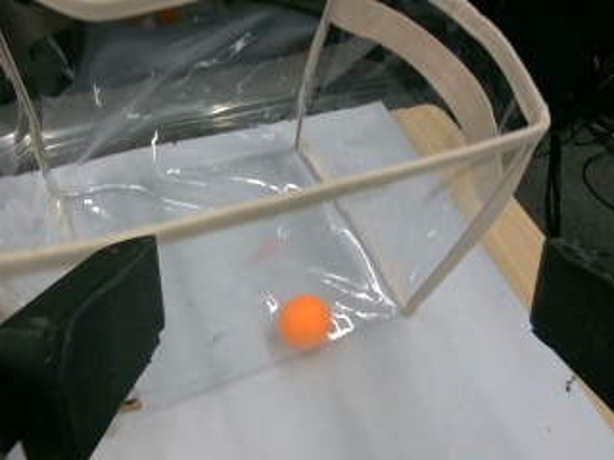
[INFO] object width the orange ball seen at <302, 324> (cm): 3.9
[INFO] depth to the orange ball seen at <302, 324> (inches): 12.2
